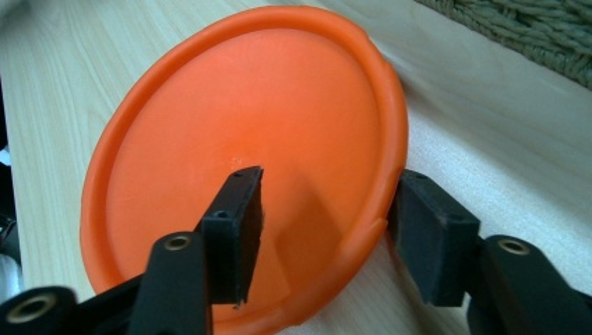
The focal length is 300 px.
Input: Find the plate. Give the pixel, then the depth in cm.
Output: (243,126), 14.4 centimeters
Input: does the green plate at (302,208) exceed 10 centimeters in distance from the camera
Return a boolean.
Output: no green plate visible
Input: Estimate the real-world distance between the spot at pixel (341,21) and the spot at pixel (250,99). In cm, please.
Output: 5.3
